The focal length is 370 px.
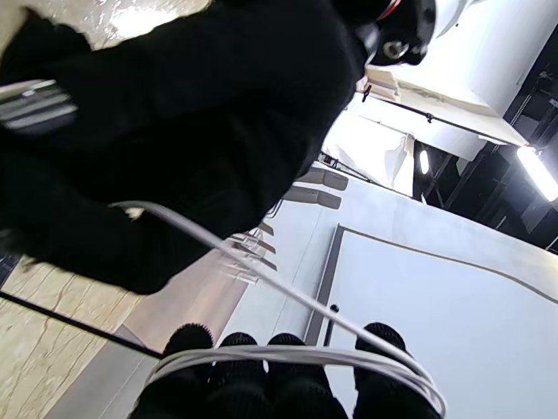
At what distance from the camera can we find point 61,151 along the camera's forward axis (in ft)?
0.304

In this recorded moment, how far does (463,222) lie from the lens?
1371mm

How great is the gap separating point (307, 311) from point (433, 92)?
2.252 meters

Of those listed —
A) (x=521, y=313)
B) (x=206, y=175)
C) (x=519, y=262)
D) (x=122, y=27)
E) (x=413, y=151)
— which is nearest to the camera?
(x=206, y=175)

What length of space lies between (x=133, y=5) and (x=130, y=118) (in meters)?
0.282

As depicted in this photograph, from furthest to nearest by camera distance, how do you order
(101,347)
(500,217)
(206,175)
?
(500,217) → (101,347) → (206,175)

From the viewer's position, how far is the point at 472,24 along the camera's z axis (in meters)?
4.374

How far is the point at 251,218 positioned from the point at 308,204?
1100 mm

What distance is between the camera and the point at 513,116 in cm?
474.2

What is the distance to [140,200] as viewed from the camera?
4.55 inches

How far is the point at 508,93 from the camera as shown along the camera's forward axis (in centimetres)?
480.1

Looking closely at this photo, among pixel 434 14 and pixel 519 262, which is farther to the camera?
pixel 519 262

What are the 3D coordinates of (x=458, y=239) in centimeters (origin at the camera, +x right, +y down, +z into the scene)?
(62.7, 10.4, 125.3)

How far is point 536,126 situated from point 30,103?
5169 millimetres

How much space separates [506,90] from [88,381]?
5701mm

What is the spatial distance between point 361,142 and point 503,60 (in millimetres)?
2046

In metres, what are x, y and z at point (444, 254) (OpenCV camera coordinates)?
(0.526, 0.145, 1.148)

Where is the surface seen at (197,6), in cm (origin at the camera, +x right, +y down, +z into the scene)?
(-9.2, -22.9, 42.4)

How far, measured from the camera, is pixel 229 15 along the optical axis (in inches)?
4.45

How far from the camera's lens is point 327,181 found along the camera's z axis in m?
1.331

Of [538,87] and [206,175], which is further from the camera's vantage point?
[538,87]

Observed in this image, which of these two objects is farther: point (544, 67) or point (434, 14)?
point (544, 67)

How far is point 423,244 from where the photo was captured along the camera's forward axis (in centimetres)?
117.1
